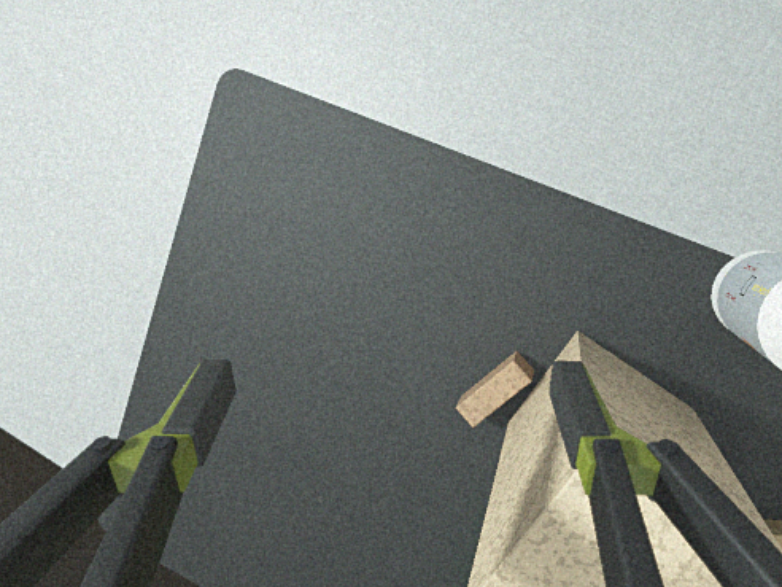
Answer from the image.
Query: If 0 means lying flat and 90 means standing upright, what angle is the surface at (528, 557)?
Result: 0°
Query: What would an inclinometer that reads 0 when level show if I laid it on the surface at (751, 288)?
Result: 90°
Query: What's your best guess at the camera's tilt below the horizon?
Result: 71°
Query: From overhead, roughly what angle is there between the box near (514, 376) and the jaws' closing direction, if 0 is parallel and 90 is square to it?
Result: 43°
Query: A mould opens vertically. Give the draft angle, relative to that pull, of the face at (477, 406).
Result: 89°
